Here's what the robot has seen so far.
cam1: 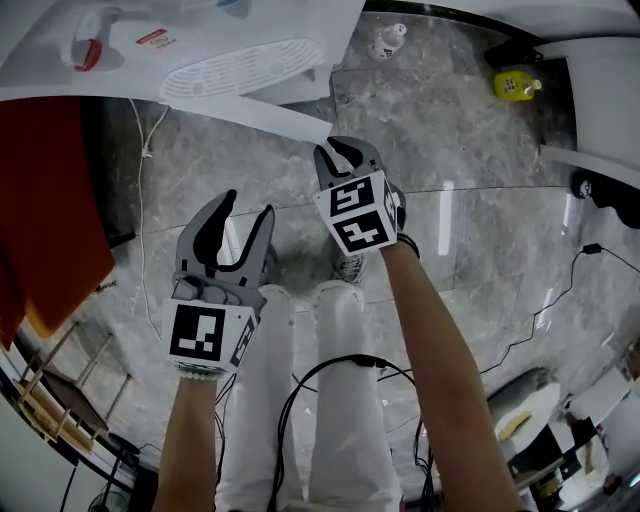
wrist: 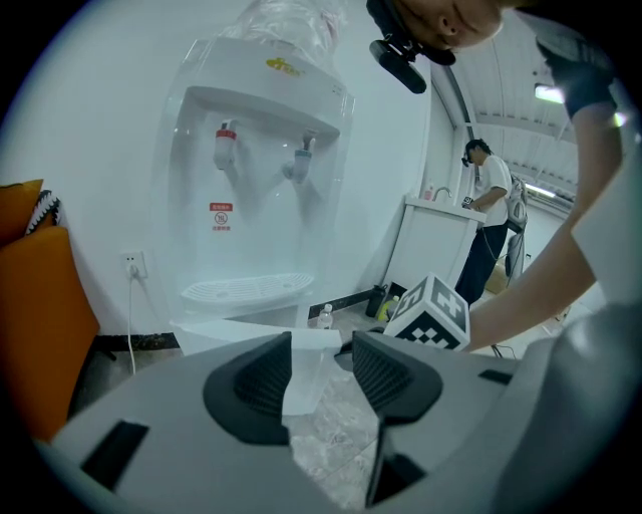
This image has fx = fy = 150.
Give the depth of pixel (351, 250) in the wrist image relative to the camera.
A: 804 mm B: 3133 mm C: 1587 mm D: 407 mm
A
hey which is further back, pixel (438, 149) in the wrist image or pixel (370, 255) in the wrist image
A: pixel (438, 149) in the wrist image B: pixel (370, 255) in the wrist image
A
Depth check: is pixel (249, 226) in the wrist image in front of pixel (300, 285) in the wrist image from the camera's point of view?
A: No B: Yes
B
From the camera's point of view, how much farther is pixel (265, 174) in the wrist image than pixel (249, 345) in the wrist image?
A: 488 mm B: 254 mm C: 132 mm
C
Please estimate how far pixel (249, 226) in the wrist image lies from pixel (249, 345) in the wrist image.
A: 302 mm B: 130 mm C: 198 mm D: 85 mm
C
